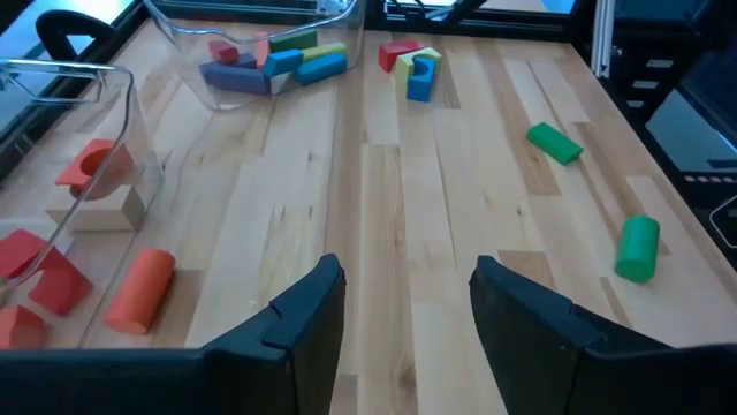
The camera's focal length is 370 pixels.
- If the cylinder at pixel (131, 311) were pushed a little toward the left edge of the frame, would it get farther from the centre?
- yes
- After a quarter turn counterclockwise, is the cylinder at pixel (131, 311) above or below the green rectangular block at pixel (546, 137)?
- below
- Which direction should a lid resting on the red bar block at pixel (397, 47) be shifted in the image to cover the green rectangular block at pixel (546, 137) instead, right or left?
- right
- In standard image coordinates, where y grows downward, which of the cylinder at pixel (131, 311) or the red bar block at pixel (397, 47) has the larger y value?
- the cylinder
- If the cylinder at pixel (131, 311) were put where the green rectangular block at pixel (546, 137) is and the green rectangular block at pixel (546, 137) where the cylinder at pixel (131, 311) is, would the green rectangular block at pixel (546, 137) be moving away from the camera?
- no
